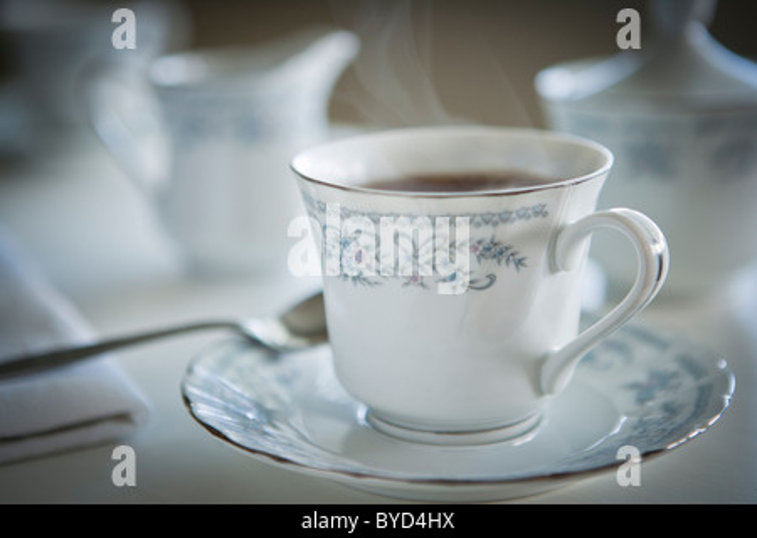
Could you check which is nearer to the camera, the white teacup seen at (471,288) or the white creamer pitcher seen at (221,140)?

The white teacup.

Could you check which is nearer to the camera, the teacup handle seen at (628,305) or the point at (729,174)?

The teacup handle seen at (628,305).

depth of the white saucer seen at (374,461)
I need it in centimetres. No need to be exact.

36 cm.

distance from camera to the point at (224,353), in centimetres? No need to be exact.

41 cm.

